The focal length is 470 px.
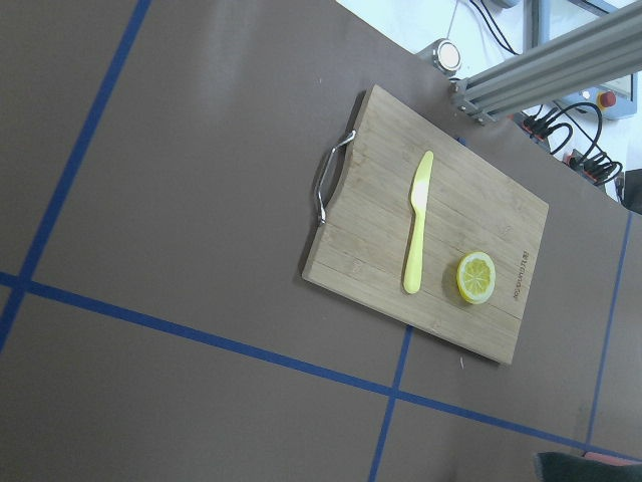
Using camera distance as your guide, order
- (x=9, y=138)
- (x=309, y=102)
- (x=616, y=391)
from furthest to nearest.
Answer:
(x=616, y=391), (x=309, y=102), (x=9, y=138)

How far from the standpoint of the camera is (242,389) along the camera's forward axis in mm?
468

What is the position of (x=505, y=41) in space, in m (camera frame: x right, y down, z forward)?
(0.324, -0.356, 0.822)

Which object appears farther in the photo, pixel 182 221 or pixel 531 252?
pixel 531 252

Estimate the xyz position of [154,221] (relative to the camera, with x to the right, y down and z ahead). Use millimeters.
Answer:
(-155, -21, 434)

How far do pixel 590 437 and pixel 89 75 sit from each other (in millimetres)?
834

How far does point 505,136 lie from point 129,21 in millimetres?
496

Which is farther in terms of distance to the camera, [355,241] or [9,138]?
[355,241]

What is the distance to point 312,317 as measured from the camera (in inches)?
19.98

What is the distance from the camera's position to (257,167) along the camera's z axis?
483mm

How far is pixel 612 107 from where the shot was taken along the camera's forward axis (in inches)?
36.03

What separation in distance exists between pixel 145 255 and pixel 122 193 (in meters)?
0.060

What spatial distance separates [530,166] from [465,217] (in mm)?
167

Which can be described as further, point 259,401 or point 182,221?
point 259,401

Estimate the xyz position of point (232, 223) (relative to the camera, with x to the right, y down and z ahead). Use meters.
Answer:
(-0.090, -0.020, 0.468)

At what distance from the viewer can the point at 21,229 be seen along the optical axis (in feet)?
1.259

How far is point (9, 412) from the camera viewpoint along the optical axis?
0.376 meters

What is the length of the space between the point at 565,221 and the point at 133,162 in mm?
619

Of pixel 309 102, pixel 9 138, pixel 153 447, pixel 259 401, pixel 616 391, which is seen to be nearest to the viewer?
pixel 9 138

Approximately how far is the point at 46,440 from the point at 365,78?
48.4 cm

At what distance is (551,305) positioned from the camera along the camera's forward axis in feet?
2.279

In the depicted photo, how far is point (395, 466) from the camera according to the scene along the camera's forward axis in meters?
0.552

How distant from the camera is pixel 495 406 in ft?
2.074
